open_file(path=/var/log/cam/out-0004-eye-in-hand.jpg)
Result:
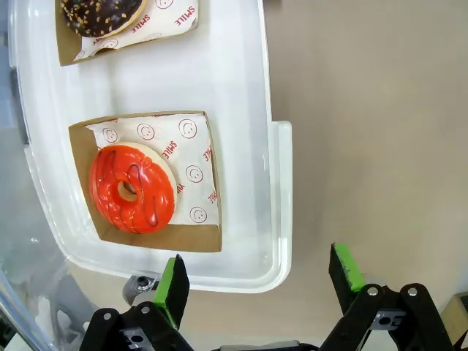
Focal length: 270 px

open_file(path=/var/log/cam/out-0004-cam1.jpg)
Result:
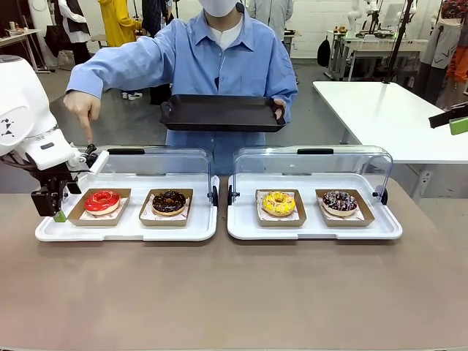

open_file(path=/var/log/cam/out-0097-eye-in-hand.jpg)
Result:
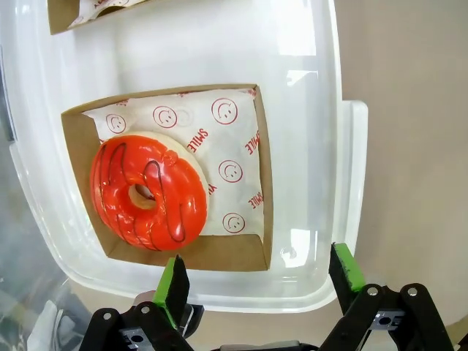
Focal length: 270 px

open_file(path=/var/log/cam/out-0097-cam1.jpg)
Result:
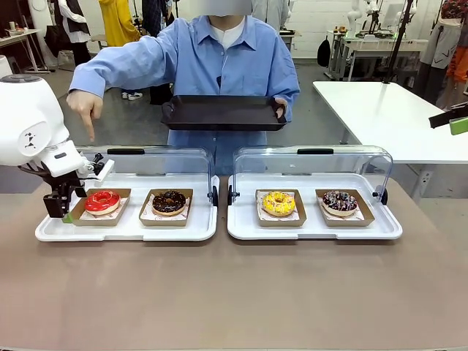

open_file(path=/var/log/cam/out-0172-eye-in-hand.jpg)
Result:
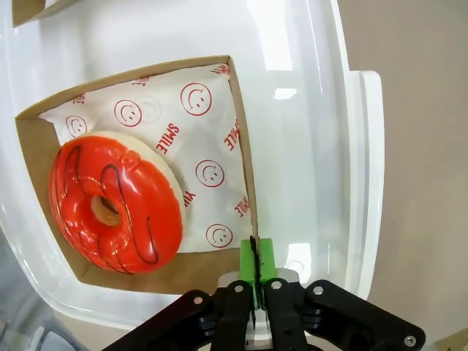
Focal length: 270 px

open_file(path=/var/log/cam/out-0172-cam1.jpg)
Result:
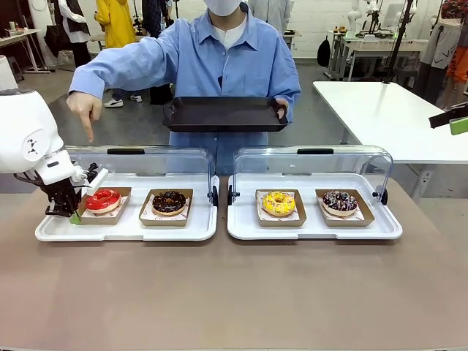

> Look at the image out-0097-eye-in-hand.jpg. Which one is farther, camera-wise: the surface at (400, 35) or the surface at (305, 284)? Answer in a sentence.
Ranking the surface at (400, 35) and the surface at (305, 284) by depth, the farther comes out as the surface at (305, 284).
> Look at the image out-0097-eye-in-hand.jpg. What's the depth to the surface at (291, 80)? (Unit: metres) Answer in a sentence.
Along the camera's viewing axis, the surface at (291, 80) is 0.153 m out.
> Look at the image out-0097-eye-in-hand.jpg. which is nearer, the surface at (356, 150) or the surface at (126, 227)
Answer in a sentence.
Checking the surface at (356, 150) against the surface at (126, 227), the one with less depth is the surface at (356, 150).
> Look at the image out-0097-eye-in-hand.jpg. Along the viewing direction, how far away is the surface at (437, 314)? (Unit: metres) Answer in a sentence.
The camera is separated from the surface at (437, 314) by 0.065 m.
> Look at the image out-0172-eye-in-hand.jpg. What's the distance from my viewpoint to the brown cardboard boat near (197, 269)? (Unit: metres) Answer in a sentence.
From where the picture was taken, the brown cardboard boat near (197, 269) is about 0.166 m away.
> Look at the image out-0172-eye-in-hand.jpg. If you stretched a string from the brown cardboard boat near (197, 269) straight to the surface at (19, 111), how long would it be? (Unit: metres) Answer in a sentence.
The distance from the brown cardboard boat near (197, 269) to the surface at (19, 111) is 0.182 m.
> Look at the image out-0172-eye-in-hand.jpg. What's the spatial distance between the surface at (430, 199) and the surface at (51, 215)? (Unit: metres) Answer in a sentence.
The distance of the surface at (430, 199) from the surface at (51, 215) is about 0.259 m.
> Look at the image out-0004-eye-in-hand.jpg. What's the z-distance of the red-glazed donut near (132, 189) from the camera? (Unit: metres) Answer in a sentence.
Relative to the camera, the red-glazed donut near (132, 189) sits at a depth of 0.237 m.
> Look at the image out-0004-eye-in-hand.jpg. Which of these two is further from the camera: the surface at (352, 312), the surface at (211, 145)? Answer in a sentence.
Checking the surface at (352, 312) against the surface at (211, 145), the farther from the camera turns out to be the surface at (211, 145).
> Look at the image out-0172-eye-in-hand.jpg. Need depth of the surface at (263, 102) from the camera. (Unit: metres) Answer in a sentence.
The surface at (263, 102) is at a depth of 0.134 m.
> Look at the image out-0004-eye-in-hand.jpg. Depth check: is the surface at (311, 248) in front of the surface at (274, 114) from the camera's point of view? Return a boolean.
False
